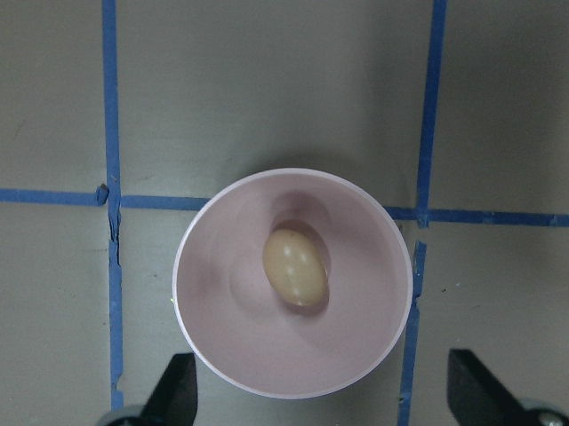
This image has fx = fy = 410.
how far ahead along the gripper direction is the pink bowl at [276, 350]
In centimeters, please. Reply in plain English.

Along the tool axis, the pink bowl at [276, 350] sits beyond the tool tip by 13.5 cm.

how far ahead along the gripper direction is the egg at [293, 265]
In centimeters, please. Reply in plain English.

Along the tool axis, the egg at [293, 265] sits beyond the tool tip by 12.1 cm.

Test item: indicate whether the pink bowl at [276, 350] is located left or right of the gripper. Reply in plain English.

The side of the gripper that the pink bowl at [276, 350] is on is the left.

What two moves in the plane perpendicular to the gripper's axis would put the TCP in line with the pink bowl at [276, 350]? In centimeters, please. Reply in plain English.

In the gripper's own frame, pointing the fingers straight at the pink bowl at [276, 350] calls for a shift of 2.1 cm to the left and 5.6 cm down.

